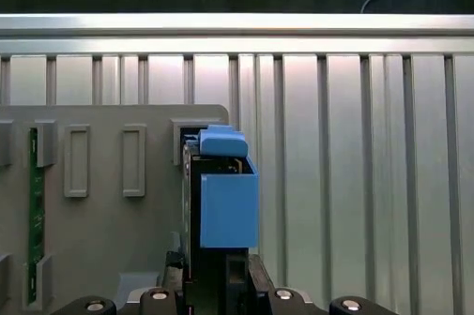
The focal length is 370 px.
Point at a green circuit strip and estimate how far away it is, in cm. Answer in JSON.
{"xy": [37, 172], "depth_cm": 29.2}
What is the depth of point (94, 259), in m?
0.306
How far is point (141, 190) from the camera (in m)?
0.304
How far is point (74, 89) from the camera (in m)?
0.318
